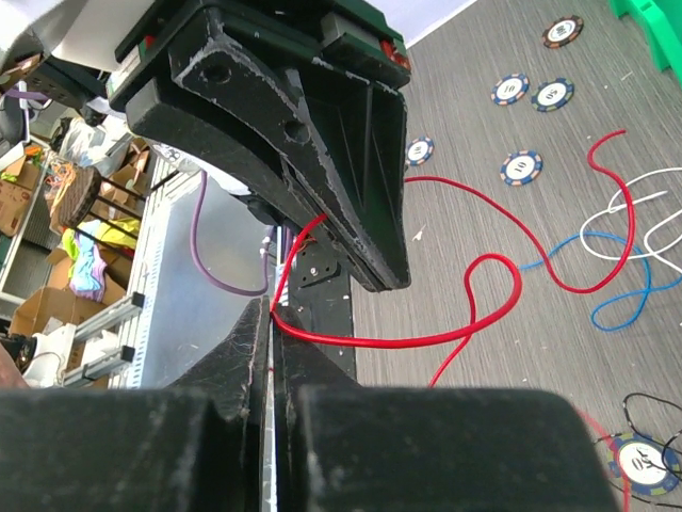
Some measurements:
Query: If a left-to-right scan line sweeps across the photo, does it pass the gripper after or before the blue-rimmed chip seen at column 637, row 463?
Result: Before
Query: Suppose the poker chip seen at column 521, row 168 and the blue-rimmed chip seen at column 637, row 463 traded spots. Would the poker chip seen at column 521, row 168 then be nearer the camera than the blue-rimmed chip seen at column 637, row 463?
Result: Yes
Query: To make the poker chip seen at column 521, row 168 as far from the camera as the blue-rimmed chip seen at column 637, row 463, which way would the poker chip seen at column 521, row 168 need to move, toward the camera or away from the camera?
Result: Toward the camera
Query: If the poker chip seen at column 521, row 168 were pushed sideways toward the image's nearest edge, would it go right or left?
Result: Right
